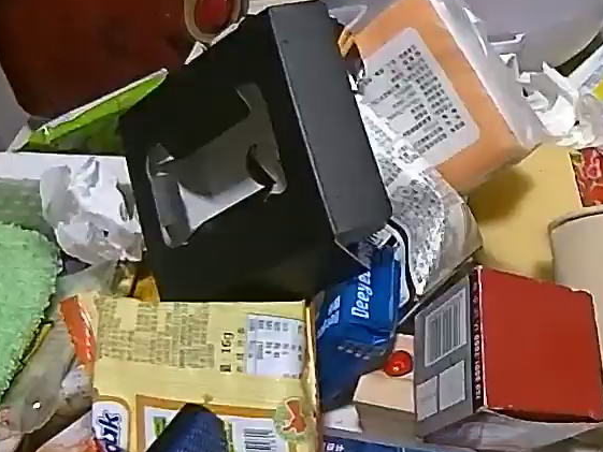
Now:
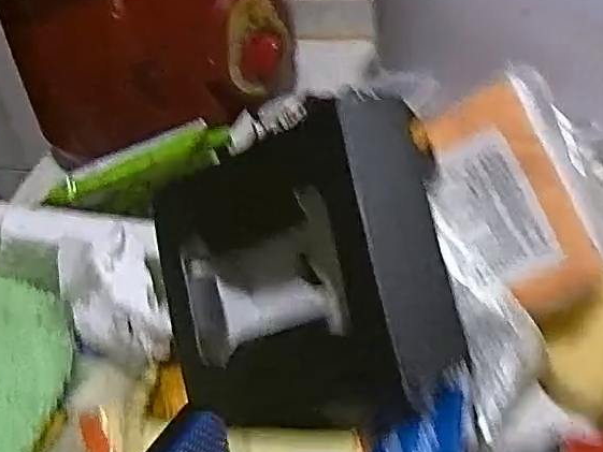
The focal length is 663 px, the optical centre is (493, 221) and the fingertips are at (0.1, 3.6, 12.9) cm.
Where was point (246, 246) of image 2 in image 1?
[201, 145]
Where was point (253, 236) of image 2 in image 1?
[206, 137]
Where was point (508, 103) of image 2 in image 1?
[421, 6]
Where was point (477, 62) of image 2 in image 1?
out of view
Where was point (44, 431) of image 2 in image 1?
[33, 337]
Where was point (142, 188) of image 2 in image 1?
[112, 128]
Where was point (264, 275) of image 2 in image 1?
[220, 180]
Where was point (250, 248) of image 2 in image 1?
[205, 146]
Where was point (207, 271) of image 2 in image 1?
[170, 174]
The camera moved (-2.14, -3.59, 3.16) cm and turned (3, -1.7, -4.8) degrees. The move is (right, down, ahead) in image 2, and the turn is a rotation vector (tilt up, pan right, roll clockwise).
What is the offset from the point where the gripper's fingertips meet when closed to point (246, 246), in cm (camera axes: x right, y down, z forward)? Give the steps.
Same point in image 1: (201, 145)
Lens distortion: too large to triangulate
Estimated depth ≈ 22.1 cm
Right of the camera ≈ -8.6 cm
Down from the camera ≈ 0.9 cm
From the fingertips = (right, down, depth) − fingertips = (-8.6, 0.9, 22.1) − (0.1, 3.6, 12.9) = (-8.7, -2.7, 9.2) cm
If I closed now, would that point be between the fingertips? no
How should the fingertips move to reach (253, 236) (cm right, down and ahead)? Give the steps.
Same point in image 1: (206, 137)
Lens distortion: too large to triangulate
Estimated depth ≈ 21.9 cm
Right of the camera ≈ -8.3 cm
Down from the camera ≈ 0.5 cm
From the fingertips = (right, down, depth) − fingertips = (-8.3, 0.5, 21.9) − (0.1, 3.6, 12.9) = (-8.4, -3.1, 9.0) cm
If I closed now, would that point be between the fingertips? no
